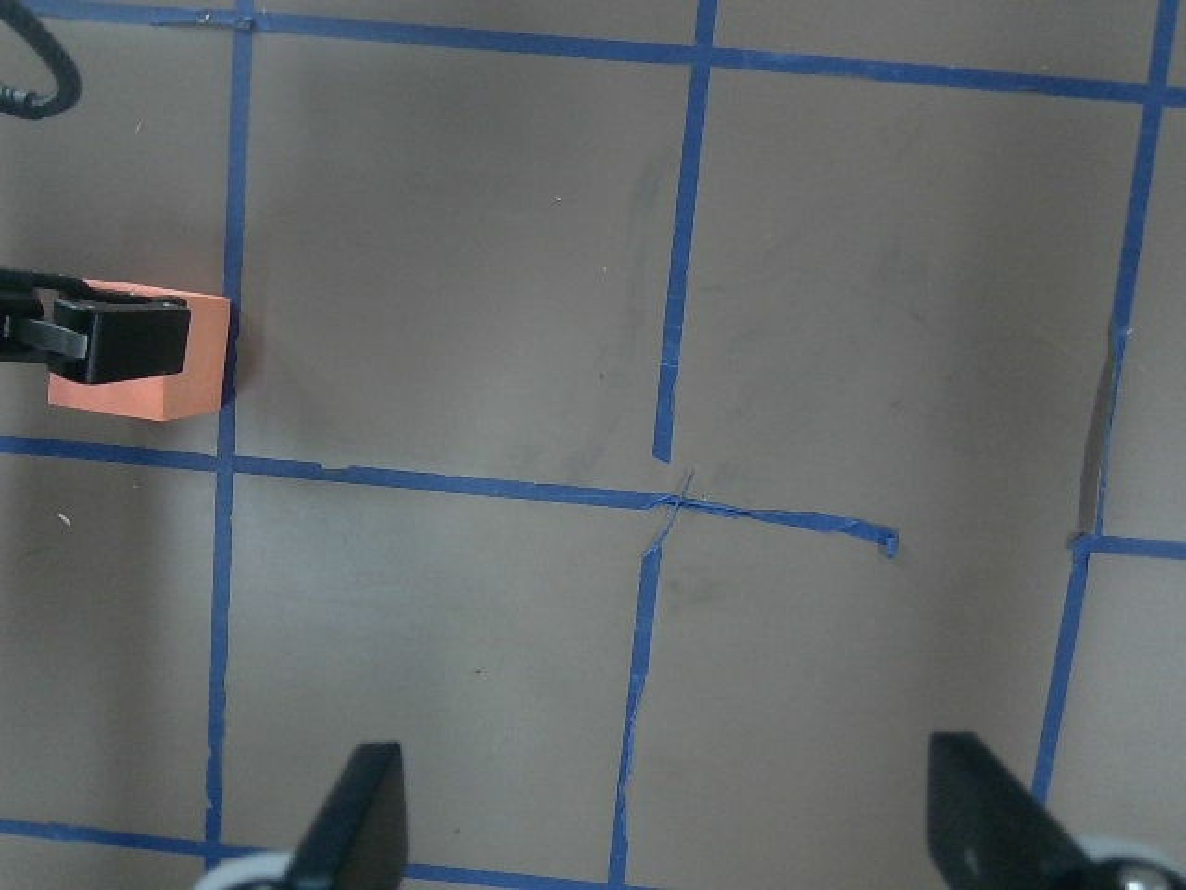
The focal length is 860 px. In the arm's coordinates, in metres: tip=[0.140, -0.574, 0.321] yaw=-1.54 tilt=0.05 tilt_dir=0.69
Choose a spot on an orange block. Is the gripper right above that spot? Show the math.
Orange block: pixel (188, 394)
Going straight down, the gripper lands at: (638, 506)
Error right in the picture ≈ -0.231 m
Error up in the picture ≈ 0.068 m
Picture right, in the arm's axes = (cos(yaw), sin(yaw)) = (cos(-1.54), sin(-1.54)) = (0.031, -1.000)
Picture up, in the arm's axes = (-sin(yaw), cos(yaw)) = (1.000, 0.031)
Move = error right × picture right + error up × picture up = -0.231 × (0.031, -1.000) + 0.068 × (1.000, 0.031) = (0.061, 0.233) m
New position = tip + move = (0.140, -0.574) + (0.061, 0.233) = (0.201, -0.341) m
Length of the move = √(0.061² + 0.233²) = 0.241 m
Lined up (within 0.02 m)? 0.241 ≥ 0.02, so no
